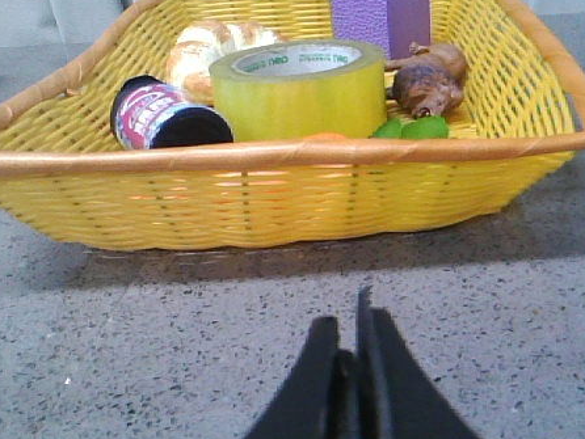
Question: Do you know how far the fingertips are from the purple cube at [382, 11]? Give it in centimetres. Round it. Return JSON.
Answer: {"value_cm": 41}

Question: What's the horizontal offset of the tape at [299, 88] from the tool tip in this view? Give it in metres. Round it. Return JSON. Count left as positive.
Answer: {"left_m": 0.03}

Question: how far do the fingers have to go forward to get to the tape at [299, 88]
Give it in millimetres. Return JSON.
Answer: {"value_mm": 258}

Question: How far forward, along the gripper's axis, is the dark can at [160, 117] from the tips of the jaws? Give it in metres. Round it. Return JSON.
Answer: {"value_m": 0.23}

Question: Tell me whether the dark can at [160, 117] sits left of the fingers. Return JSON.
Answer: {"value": true}

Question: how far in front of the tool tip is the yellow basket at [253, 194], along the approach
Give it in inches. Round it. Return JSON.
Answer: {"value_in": 6}

